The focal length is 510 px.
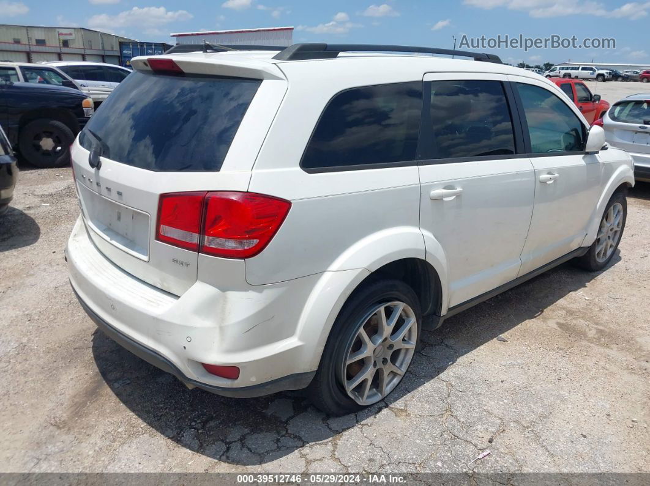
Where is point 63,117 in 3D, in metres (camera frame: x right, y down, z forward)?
(-4.40, -2.11, 8.54)

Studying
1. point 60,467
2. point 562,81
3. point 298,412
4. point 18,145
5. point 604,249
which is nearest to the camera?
point 60,467

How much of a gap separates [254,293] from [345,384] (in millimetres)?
835

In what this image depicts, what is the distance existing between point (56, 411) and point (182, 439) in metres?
0.75

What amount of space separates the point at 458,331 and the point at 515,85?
1.82 m

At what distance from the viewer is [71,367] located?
314 cm

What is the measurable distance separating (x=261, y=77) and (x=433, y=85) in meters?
1.15

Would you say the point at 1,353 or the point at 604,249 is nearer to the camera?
the point at 1,353

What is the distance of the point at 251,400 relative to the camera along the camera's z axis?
2898 mm

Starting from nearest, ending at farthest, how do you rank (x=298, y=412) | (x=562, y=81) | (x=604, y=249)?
(x=298, y=412) → (x=604, y=249) → (x=562, y=81)

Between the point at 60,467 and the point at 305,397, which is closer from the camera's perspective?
the point at 60,467

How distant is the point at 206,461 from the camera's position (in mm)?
2438

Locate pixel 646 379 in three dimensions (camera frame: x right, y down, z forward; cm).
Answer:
(208, 89, 329)

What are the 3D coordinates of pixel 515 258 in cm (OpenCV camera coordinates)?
(135, 11, 362)

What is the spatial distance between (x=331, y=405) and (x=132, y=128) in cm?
174

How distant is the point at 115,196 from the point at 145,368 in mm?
1206

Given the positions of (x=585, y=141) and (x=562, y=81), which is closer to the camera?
(x=585, y=141)

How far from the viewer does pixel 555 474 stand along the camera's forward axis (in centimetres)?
248

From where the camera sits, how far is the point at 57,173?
323 inches

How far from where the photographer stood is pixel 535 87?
12.4ft

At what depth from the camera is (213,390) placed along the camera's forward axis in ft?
7.29

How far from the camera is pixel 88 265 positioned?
272cm

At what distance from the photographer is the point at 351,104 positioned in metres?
2.51
